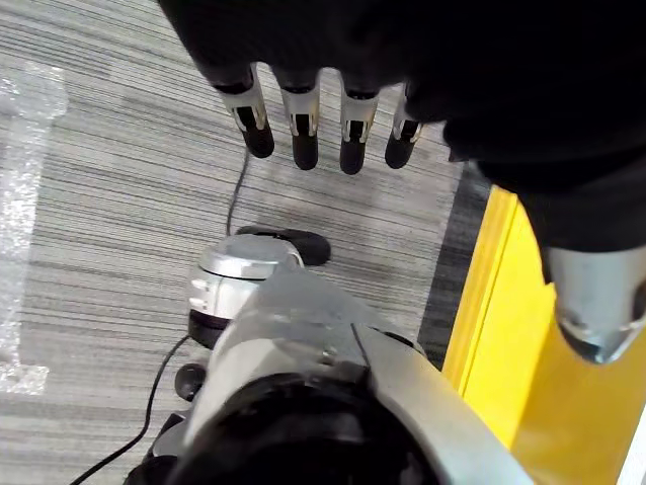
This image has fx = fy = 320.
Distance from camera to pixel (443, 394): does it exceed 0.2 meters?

no

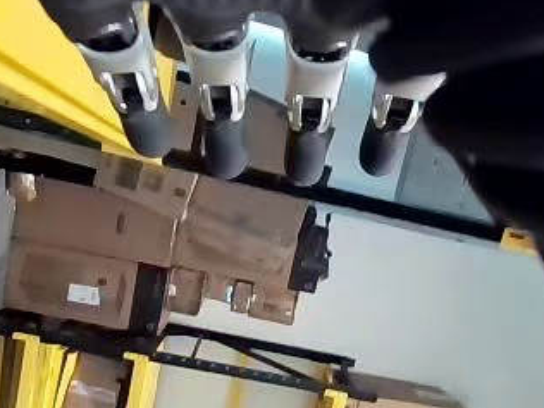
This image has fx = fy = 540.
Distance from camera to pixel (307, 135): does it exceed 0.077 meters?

yes

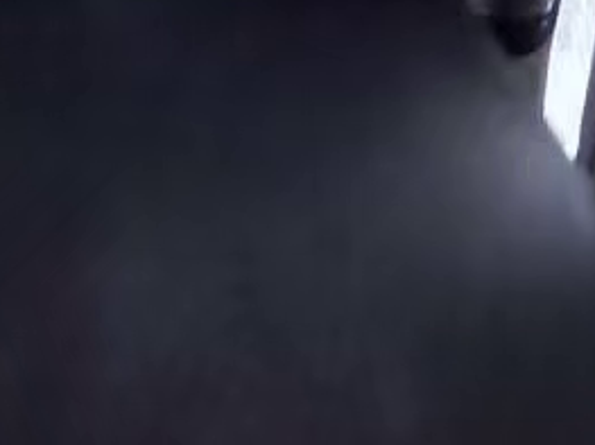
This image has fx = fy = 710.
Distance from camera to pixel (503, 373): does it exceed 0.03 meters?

yes

